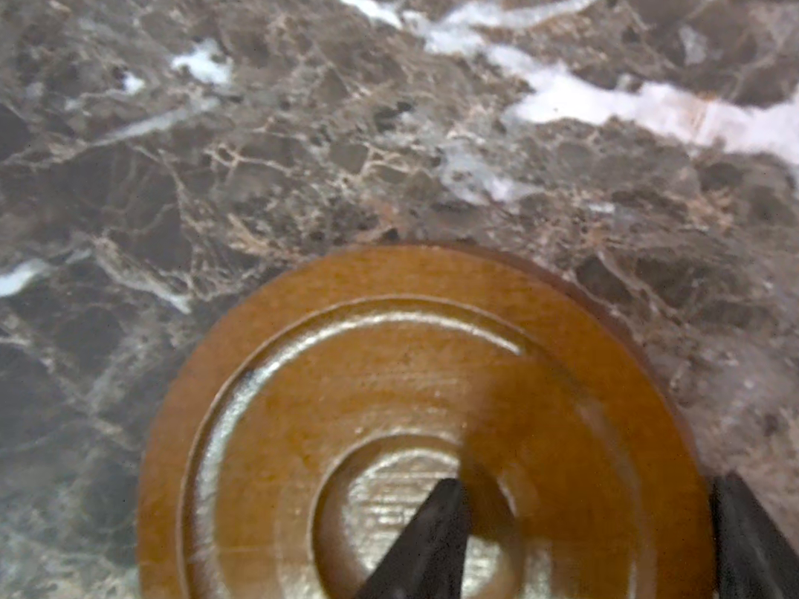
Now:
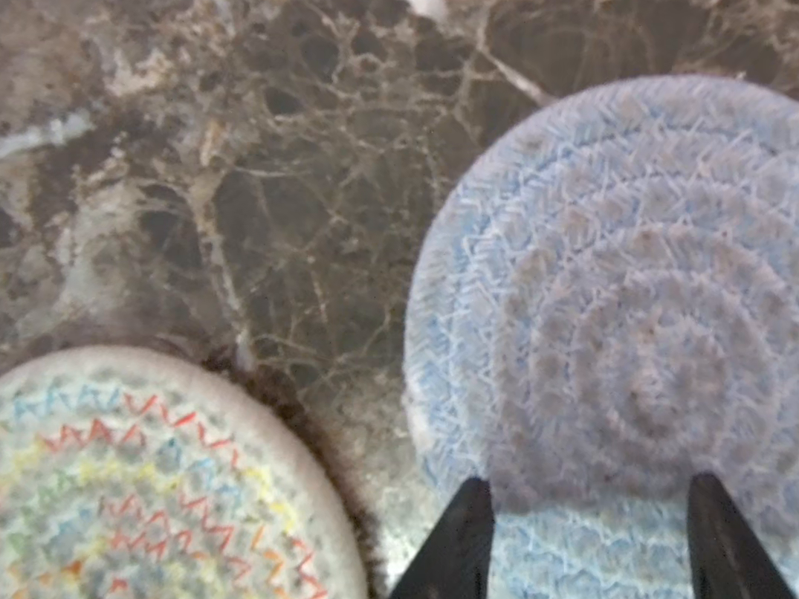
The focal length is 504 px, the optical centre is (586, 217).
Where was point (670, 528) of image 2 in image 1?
out of view
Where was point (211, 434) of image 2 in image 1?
out of view
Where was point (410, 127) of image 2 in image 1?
out of view
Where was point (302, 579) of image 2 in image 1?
out of view
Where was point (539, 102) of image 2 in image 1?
out of view
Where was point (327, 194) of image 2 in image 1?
out of view
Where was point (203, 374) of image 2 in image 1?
out of view
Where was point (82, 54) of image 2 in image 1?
out of view
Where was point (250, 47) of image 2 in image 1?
out of view
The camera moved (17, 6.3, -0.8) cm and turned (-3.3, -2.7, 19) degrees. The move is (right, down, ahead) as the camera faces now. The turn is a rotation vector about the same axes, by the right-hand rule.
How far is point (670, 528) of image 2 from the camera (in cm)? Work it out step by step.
In image 1: out of view, so can't triangulate
Depth by eye: about 9.8 cm
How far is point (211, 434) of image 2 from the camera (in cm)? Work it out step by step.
In image 1: out of view, so can't triangulate
Depth by eye: about 10.4 cm
